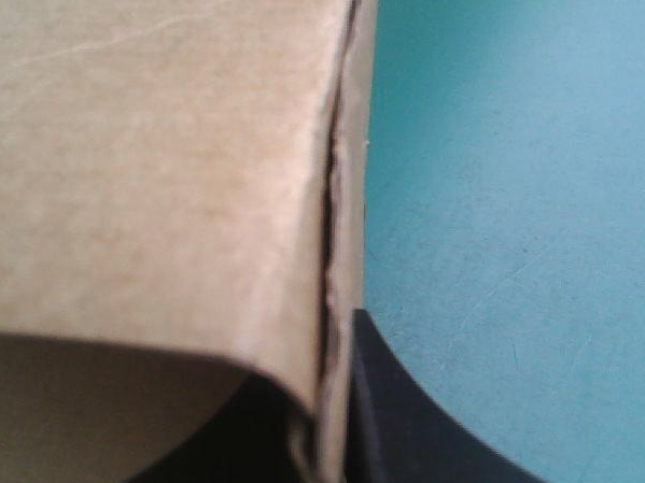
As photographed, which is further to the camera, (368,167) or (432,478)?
(368,167)

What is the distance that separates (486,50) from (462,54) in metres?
0.017

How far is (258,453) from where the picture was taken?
6.9cm

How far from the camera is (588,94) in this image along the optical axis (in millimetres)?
331

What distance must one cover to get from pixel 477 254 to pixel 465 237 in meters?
0.011

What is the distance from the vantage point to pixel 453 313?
0.859 ft

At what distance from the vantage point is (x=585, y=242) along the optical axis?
0.923 feet

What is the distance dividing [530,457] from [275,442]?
19.6cm

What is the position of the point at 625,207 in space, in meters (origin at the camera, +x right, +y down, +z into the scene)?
(0.164, -0.019, 0.292)

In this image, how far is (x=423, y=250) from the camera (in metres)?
0.279

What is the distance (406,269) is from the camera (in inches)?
10.75

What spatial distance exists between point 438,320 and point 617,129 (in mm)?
168

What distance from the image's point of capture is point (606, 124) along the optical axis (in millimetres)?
320

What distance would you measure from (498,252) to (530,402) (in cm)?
7.5

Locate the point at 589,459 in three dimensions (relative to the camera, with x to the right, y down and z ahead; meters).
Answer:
(0.111, 0.091, 0.231)

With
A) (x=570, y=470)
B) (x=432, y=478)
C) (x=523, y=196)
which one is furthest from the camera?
(x=523, y=196)

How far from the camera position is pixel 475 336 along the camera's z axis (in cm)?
25.7

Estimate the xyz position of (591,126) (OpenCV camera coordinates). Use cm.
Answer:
(16.1, -6.9, 31.9)

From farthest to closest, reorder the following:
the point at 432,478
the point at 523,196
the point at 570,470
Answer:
1. the point at 523,196
2. the point at 570,470
3. the point at 432,478

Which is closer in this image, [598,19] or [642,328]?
[642,328]

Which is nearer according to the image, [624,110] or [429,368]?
[429,368]

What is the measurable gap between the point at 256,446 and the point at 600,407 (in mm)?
220

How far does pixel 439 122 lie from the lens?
1.053 feet
